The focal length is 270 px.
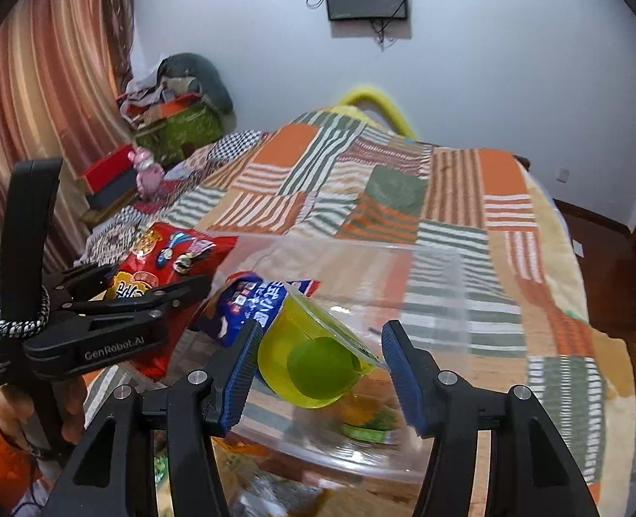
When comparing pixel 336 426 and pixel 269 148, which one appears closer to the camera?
pixel 336 426

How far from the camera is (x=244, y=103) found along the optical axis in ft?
4.810

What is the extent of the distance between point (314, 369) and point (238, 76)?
1779 mm

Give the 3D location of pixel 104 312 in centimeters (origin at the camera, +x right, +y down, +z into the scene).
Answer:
(-11.6, 2.9, 10.7)

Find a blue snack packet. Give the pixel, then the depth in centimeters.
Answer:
[250,308], 19.9 centimeters

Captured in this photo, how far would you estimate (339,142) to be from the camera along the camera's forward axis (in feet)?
1.990

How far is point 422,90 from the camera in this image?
1113mm

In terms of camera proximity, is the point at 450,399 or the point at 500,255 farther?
the point at 500,255

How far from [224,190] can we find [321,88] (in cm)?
111.1

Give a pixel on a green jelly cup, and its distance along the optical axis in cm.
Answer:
(314, 359), 10.6 cm

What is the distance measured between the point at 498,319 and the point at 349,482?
187 millimetres

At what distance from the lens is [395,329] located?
0.105 meters

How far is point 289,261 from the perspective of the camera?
0.312 meters

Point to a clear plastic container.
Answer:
[435,277]

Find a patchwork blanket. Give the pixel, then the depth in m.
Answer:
(370, 191), 0.454 m

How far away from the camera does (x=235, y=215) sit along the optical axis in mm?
505

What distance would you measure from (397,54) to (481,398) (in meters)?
1.486

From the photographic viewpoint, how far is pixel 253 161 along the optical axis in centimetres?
60.9

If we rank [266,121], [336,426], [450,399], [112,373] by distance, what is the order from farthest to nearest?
[266,121], [112,373], [336,426], [450,399]

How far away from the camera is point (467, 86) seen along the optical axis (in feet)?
3.275

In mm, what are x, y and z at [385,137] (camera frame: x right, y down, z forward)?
(188, -338, 673)
